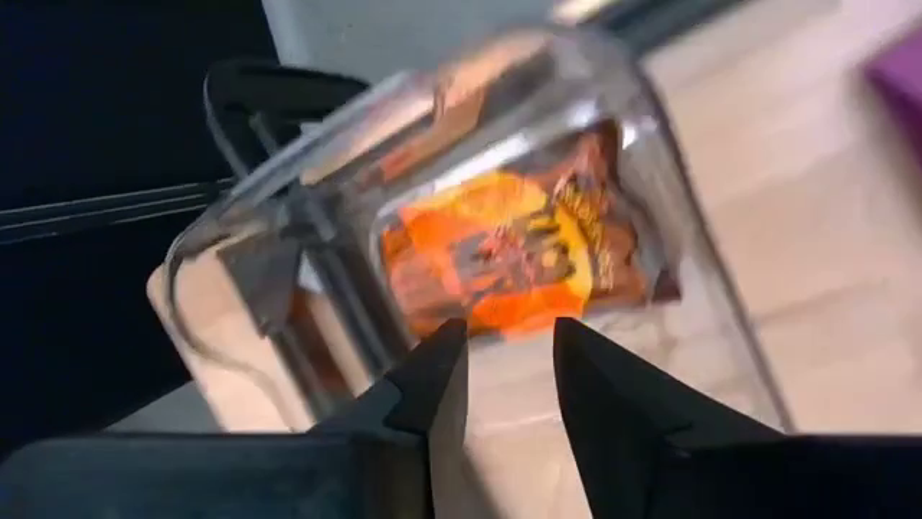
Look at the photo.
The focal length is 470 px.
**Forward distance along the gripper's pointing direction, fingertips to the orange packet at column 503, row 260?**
3.8 inches

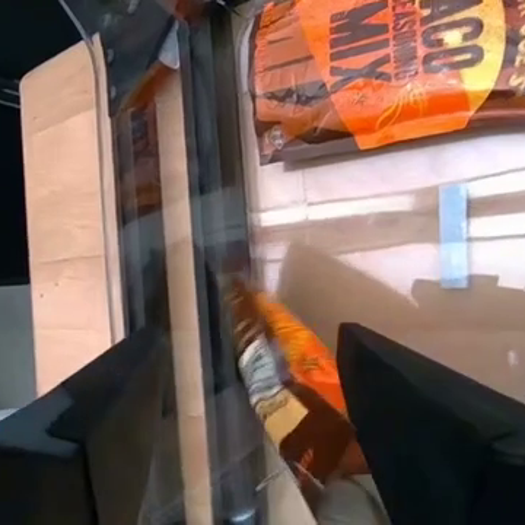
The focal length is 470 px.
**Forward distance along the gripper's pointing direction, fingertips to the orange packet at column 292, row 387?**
2.0 inches

